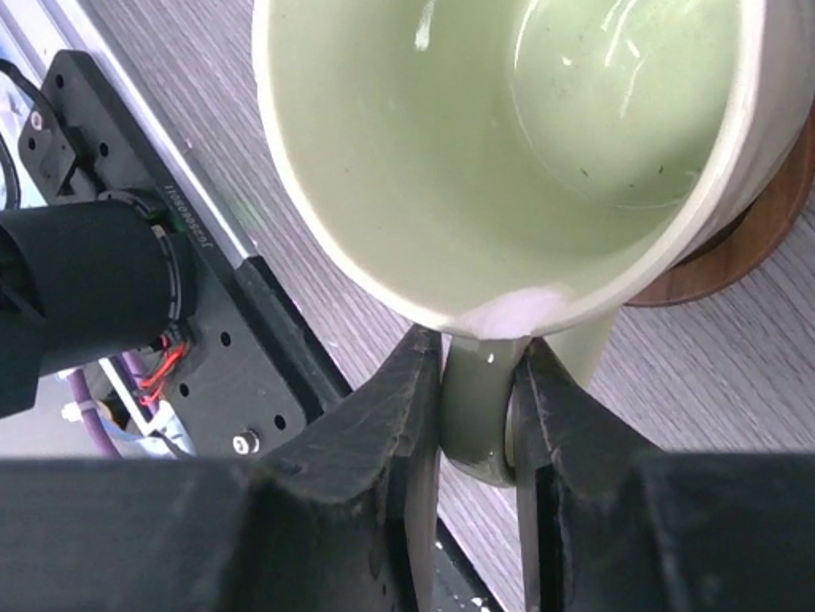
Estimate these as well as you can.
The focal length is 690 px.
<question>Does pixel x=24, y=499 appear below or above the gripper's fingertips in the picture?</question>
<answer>below</answer>
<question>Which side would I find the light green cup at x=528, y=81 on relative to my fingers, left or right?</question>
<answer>right</answer>
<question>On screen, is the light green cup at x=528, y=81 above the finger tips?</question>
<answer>yes</answer>
